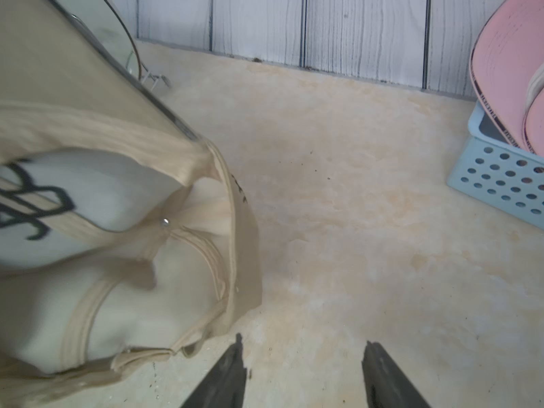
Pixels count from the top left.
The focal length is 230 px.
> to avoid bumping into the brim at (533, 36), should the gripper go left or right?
Left
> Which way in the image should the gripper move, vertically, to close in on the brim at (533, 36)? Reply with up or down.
Up
